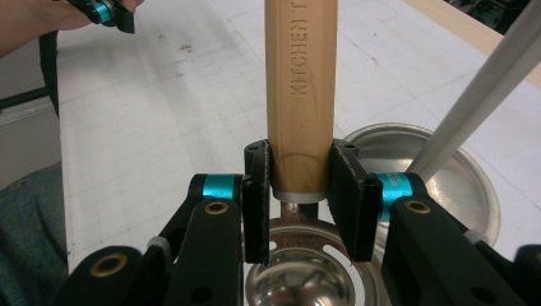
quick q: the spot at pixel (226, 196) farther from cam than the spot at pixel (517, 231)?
No
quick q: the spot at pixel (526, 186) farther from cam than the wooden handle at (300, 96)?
Yes
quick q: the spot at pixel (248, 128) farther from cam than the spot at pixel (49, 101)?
No
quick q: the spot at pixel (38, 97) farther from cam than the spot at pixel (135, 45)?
Yes
